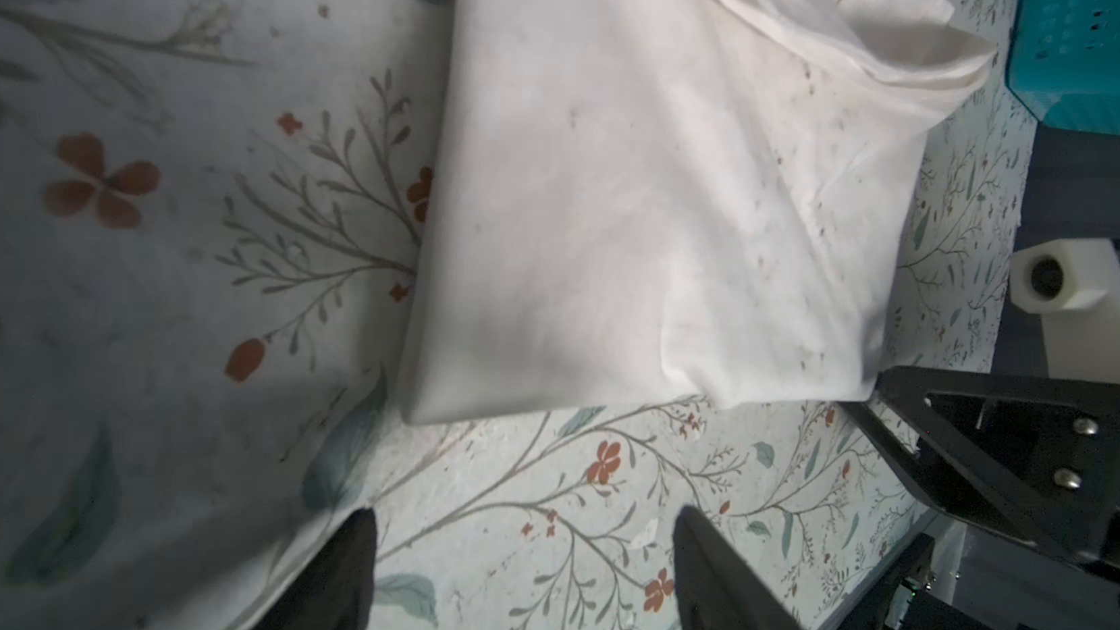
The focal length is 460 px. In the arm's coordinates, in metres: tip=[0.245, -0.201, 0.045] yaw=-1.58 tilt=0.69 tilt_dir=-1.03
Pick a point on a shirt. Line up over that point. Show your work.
Shirt: pixel (645, 186)
Where the gripper would land: (448, 468)
Gap right in the image ≈ 0.042 m
Gap up in the image ≈ 0.069 m
Image right, in the arm's axes = (cos(yaw), sin(yaw)) = (cos(-1.58), sin(-1.58)) = (-0.009, -1.000)
Image up, in the arm's axes = (-sin(yaw), cos(yaw)) = (1.000, -0.009)
Move = gap right × image right + gap up × image up = 0.042 × (-0.009, -1.000) + 0.069 × (1.000, -0.009) = (0.069, -0.043) m
Goal = tip + move = (0.245, -0.201) + (0.069, -0.043) = (0.314, -0.244) m
Length of the move = √(0.069² + (-0.043)²) = 0.081 m
Lined up already (within 0.02 m)? 0.081 ≥ 0.02, so no
